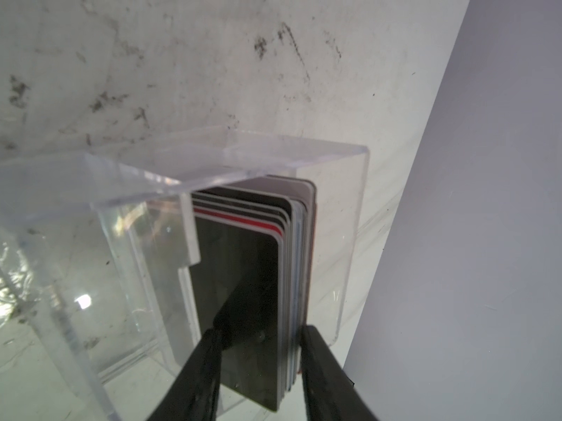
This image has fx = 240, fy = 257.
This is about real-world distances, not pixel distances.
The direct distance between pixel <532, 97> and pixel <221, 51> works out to 36.3 cm.
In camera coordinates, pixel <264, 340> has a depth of 8.6 cm.
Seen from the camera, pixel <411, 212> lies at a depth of 38.2 cm.
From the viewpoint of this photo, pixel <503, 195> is 31.5 cm away.
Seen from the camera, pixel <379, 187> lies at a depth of 26.6 cm.
